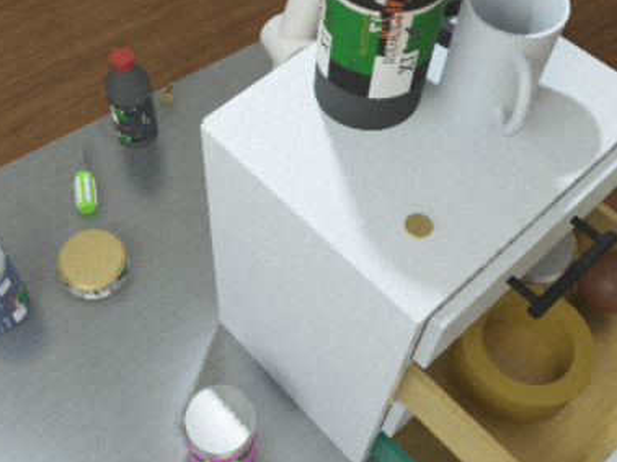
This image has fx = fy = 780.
Query: The bottle at (131, 100) is less than 50 centimetres from camera, true? (yes/no)
Result: no
Query: Looking at this photo, would you say the can at (93, 263) is nearer to the camera than pixel (173, 92)? (yes/no)
Result: yes
Query: How far away from the viewer does the mug at (500, 56) sit? In cm, please. A rough figure will do. Write numbers in words.
Result: fifty-six centimetres
